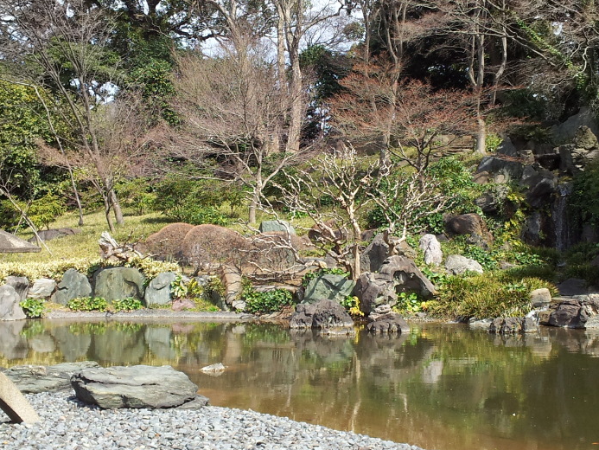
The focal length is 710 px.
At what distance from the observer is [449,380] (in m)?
7.71

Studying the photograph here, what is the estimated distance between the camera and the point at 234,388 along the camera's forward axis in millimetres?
7402

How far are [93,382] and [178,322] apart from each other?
678cm

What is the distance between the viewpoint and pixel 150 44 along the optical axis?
24.4 metres

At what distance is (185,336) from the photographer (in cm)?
1127

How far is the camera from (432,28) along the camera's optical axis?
1936cm

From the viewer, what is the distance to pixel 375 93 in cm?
1888

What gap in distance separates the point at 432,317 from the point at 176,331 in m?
4.41

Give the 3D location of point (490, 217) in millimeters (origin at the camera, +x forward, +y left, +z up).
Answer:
(15819, -4269, 162)

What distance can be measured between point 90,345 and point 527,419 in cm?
652

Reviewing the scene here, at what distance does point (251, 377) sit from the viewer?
7986 millimetres

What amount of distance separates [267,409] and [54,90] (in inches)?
741

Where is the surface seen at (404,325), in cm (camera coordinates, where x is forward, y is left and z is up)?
(1168, -173, -166)

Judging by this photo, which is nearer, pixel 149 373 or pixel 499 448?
pixel 499 448

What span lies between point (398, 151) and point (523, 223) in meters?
4.64

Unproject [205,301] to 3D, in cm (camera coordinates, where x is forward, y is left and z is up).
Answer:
(1400, 185, -151)

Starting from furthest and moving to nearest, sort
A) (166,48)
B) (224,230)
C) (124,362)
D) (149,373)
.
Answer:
(166,48)
(224,230)
(124,362)
(149,373)

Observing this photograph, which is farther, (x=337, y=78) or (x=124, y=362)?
(x=337, y=78)

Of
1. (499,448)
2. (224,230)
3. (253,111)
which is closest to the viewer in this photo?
(499,448)

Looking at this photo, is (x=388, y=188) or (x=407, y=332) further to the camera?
(x=388, y=188)

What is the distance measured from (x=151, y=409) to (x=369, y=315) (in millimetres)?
6452

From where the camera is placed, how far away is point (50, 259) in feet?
53.5

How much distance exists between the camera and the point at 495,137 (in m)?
20.6
